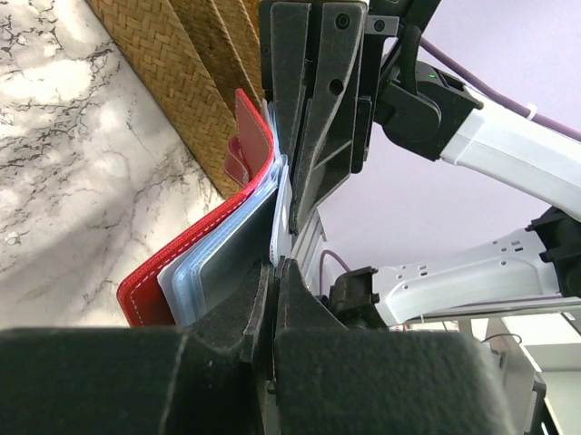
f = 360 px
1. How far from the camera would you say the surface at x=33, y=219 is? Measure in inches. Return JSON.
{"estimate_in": 8.1}
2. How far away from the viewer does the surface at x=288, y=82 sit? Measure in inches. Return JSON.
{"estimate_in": 7.4}
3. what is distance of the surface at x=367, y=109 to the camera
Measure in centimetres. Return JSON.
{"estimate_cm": 21.9}
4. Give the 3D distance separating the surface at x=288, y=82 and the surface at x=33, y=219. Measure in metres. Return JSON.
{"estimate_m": 0.167}
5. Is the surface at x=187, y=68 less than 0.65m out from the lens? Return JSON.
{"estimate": true}
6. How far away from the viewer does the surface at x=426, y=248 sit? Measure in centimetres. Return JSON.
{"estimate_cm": 76.5}
